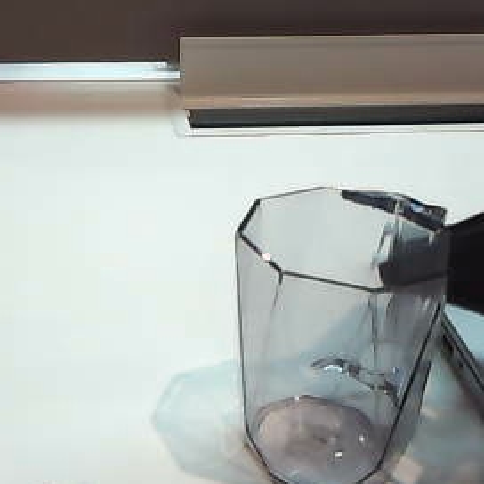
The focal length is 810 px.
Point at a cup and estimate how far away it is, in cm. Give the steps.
Pixel: (344, 267)
Opposite edges: (241, 344), (435, 344)
Apparent size = 435 - 241 = 194 px
Actual size ≈ 7.4 cm
Depth = focal length * actual size / apparent size = 810 * 7.4 / 194 = 30.9 cm
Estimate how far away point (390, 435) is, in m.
0.324
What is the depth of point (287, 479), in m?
0.326
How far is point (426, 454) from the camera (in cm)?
33.9
